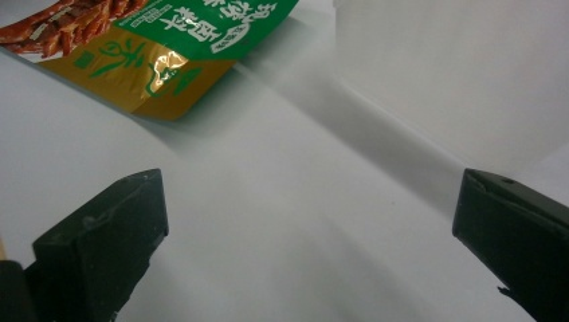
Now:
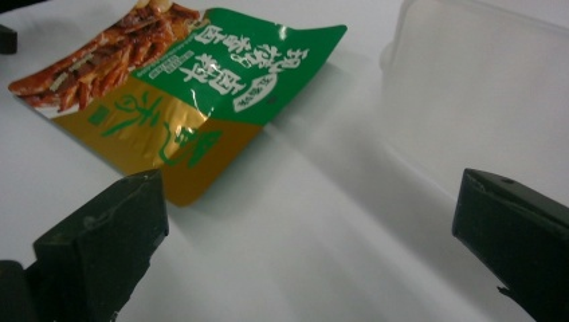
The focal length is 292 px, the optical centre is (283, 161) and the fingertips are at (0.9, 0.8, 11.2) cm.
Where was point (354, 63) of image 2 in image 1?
[317, 19]
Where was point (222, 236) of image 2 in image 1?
[204, 148]
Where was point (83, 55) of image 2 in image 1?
[61, 8]
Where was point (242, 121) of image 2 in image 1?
[219, 59]
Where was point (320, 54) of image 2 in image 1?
[286, 6]
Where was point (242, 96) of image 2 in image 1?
[218, 42]
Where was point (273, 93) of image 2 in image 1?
[245, 37]
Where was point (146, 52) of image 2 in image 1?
[126, 6]
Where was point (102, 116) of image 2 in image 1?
[88, 60]
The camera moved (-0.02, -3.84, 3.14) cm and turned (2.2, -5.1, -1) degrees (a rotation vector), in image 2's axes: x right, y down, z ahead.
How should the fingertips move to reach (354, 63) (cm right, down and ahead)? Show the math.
Match in image 1: (317, 19)
Lens distortion: small
Without the rotation = (317, 19) rotated by (-2.2, 5.1, 1) degrees = (345, 31)
Shift in y = 31 − 63 = -32 px
Pixels from centre = 31 − 161 = -130 px
Depth = (focal length × move down − pixels from centre × move ahead) ÷ shift = (292 × (-3.84) − (-130) × 3.14) ÷ (-32) = (-1121.28 − (-408.2)) ÷ (-32) = -713.08 ÷ (-32) = 22.3 cm
Right of the camera = (x − centre x) × depth ÷ focal length = (354 − 283) × 22.3 ÷ 292 = 5.4 cm
Down from the camera = (y − centre y) × depth ÷ focal length = (63 − 161) × 22.3 ÷ 292 = -7.5 cm
Offset = (right, down, depth) − fingertips = (5.4, -7.5, 22.3) − (0.9, 0.8, 11.2) = (4.5, -8.3, 11.1) cm
Would the fingertips close on that exact spot? no
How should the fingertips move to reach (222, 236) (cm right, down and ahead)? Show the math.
Match in image 1: (204, 148)
Lens distortion: small
Without the rotation = (204, 148) rotated by (-2.2, 5.1, 1) degrees = (232, 158)
Shift in y = 158 − 236 = -78 px
Pixels from centre = 158 − 161 = -3 px
Depth = (focal length × move down − pixels from centre × move ahead) ÷ shift = (292 × (-3.84) − (-3) × 3.14) ÷ (-78) = (-1121.28 − (-9.42)) ÷ (-78) = -1111.86 ÷ (-78) = 14.3 cm
Right of the camera = (x − centre x) × depth ÷ focal length = (222 − 283) × 14.3 ÷ 292 = -3.0 cm
Down from the camera = (y − centre y) × depth ÷ focal length = (236 − 161) × 14.3 ÷ 292 = 3.7 cm
Offset = (right, down, depth) − fingertips = (-3.0, 3.7, 14.3) − (0.9, 0.8, 11.2) = (-3.9, 2.9, 3.1) cm
Would the fingertips close on that exact spot? no
